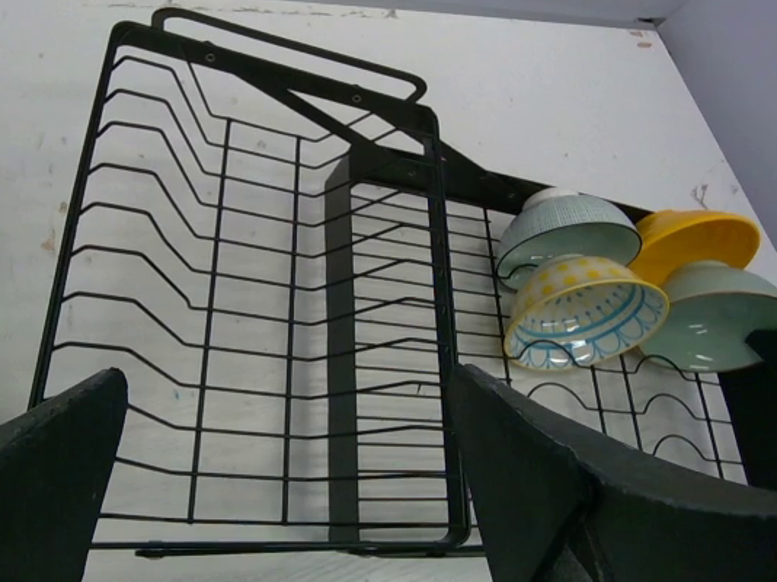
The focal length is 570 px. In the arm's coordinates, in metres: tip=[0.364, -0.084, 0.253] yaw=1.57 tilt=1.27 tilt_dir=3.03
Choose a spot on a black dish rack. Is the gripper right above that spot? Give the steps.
Black dish rack: at (280, 237)
Going straight down, the gripper lands at: (175, 459)
Error right in the picture ≈ 0.064 m
Error up in the picture ≈ 0.168 m
Picture right, in the arm's axes = (cos(yaw), sin(yaw)) = (cos(1.57), sin(1.57)) = (0.001, 1.000)
Picture up, in the arm's axes = (-sin(yaw), cos(yaw)) = (-1.000, 0.001)
Move = error right × picture right + error up × picture up = 0.064 × (0.001, 1.000) + 0.168 × (-1.000, 0.001) = (-0.168, 0.064) m
Goal = tip + move = (0.364, -0.084) + (-0.168, 0.064) = (0.196, -0.020) m
Distance to move = √((-0.168)² + 0.064²) = 0.180 m
Lined up (within 0.02 m)? 0.180 ≥ 0.02, so no
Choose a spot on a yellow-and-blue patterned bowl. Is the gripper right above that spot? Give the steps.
Yellow-and-blue patterned bowl: at (584, 310)
Going straight down, the gripper lands at: (175, 459)
Error right in the picture ≈ 0.321 m
Error up in the picture ≈ 0.128 m
Picture right, in the arm's axes = (cos(yaw), sin(yaw)) = (cos(1.57), sin(1.57)) = (0.001, 1.000)
Picture up, in the arm's axes = (-sin(yaw), cos(yaw)) = (-1.000, 0.001)
Move = error right × picture right + error up × picture up = 0.321 × (0.001, 1.000) + 0.128 × (-1.000, 0.001) = (-0.128, 0.321) m
Goal = tip + move = (0.364, -0.084) + (-0.128, 0.321) = (0.236, 0.237) m
Distance to move = √((-0.128)² + 0.321²) = 0.346 m
Lined up (within 0.02 m)? 0.346 ≥ 0.02, so no
